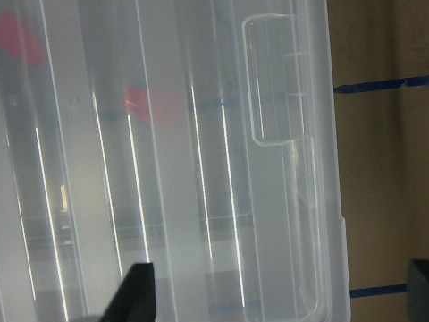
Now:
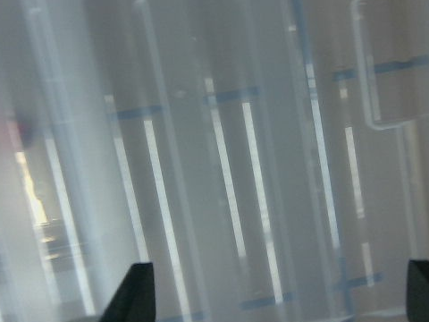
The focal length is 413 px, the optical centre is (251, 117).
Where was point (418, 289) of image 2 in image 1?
on the gripper
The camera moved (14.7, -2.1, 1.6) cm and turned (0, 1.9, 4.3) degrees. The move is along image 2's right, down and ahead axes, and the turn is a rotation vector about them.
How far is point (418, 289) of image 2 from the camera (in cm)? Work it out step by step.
Match in image 1: it moves with the camera, so can't triangulate
Depth by eye ≈ 13.6 cm
